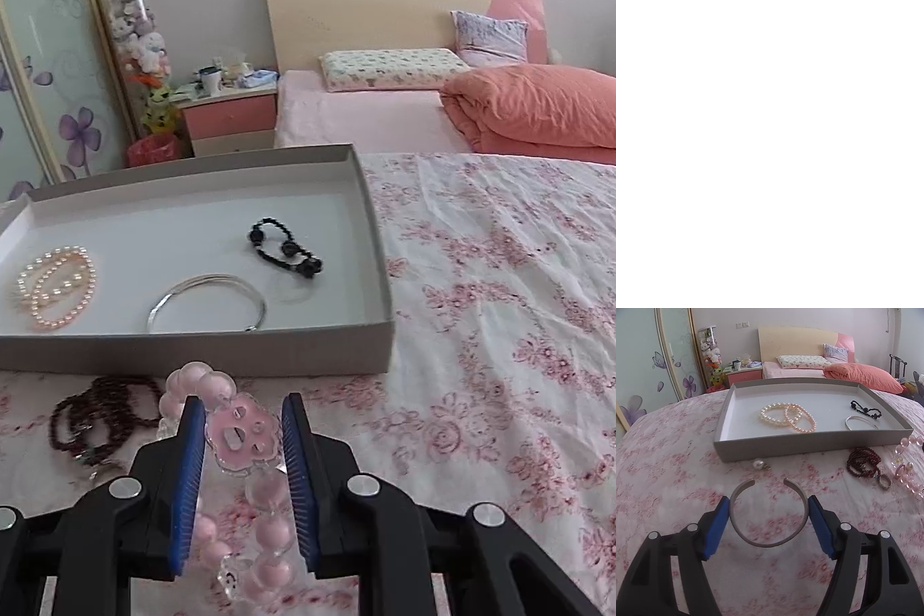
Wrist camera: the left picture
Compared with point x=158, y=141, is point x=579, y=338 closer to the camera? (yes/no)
yes
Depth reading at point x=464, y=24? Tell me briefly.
Estimated at 1.6 m.
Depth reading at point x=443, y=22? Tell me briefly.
That's 1.7 m.
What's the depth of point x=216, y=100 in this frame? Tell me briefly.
It's about 1.7 m away.
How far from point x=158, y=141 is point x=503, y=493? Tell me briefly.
2.1 m or so.
